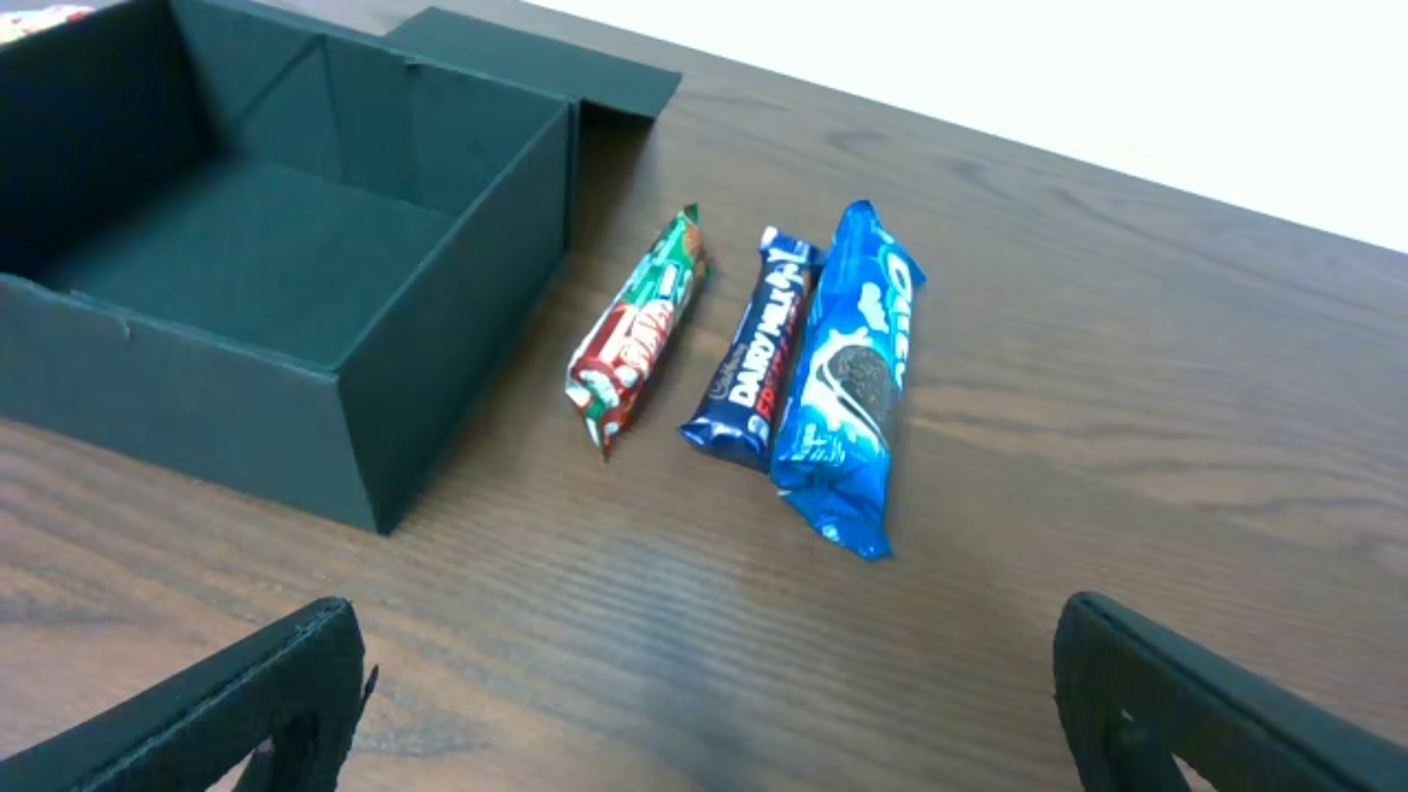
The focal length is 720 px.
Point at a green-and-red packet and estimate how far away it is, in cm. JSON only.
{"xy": [612, 361], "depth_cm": 28.0}
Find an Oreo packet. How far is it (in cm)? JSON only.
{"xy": [839, 427], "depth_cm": 25.4}
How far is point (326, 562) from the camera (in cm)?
23.2
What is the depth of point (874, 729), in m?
0.227
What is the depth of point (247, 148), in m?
0.361
